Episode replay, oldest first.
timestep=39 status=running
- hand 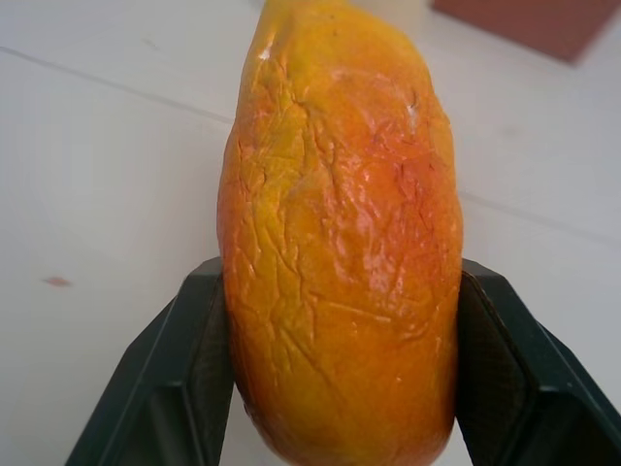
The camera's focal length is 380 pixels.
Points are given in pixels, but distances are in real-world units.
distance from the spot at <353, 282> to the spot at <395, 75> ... 4.3 centimetres.
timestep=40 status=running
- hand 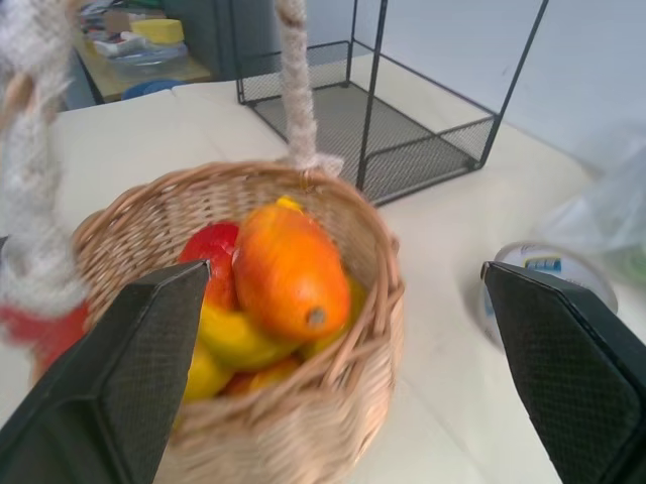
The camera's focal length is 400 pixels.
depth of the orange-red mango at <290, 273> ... 18.6 centimetres.
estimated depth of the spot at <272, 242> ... 20.1 centimetres.
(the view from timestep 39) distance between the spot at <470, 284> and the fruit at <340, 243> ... 2.8 centimetres.
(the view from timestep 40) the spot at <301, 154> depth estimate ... 26.2 centimetres.
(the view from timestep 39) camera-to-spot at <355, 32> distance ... 7.7 centimetres.
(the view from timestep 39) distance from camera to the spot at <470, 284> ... 7.1 centimetres.
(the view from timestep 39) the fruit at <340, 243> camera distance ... 6.1 centimetres.
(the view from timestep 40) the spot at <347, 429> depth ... 17.4 centimetres.
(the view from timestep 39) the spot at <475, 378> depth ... 6.7 centimetres.
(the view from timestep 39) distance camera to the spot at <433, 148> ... 7.3 centimetres.
